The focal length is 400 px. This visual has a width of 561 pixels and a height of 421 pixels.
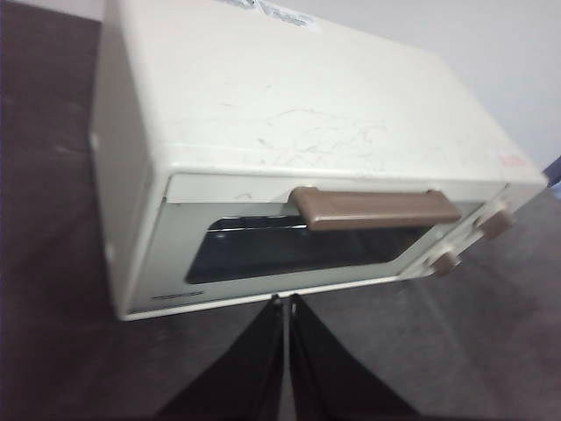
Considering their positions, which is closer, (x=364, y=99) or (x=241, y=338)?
(x=241, y=338)

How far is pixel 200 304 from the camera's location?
33.7 centimetres

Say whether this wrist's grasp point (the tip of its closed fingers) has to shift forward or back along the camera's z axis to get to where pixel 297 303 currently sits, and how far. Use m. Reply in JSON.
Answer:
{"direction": "back", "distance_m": 0.025}

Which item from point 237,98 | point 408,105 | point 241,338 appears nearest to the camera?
point 241,338

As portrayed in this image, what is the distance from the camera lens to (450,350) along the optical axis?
1.546ft

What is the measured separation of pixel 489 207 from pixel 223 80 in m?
0.27

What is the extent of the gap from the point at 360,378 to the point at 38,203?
0.38 metres

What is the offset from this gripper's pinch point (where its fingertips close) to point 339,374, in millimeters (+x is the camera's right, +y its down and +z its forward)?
(10, 4, -57)

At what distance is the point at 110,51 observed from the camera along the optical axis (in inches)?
11.39

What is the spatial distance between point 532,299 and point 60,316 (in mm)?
628

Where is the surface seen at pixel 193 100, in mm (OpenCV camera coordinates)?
(-53, -63, 227)

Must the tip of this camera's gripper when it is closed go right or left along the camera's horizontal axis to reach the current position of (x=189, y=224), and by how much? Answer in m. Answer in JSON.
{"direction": "left", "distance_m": 0.058}

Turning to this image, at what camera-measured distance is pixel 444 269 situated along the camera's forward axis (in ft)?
1.44

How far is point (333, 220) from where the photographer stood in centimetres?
23.8

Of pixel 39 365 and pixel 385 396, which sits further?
pixel 39 365

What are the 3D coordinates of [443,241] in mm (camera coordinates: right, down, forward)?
(162, 32, 415)

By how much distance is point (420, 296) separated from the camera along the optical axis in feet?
1.67

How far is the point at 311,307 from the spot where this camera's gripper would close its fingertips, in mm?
304

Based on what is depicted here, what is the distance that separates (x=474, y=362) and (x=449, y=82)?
32.5 cm

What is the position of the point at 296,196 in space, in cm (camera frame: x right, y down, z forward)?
(0.6, -0.9, 24.0)

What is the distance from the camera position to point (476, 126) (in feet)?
1.25

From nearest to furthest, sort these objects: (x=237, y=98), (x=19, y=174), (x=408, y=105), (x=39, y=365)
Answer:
(x=237, y=98) < (x=39, y=365) < (x=408, y=105) < (x=19, y=174)

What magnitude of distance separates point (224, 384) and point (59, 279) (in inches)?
12.42

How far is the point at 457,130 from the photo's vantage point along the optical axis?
1.166 ft

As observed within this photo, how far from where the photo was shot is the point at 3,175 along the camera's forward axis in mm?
370

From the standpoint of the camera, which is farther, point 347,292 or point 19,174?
point 347,292

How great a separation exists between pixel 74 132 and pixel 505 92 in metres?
0.93
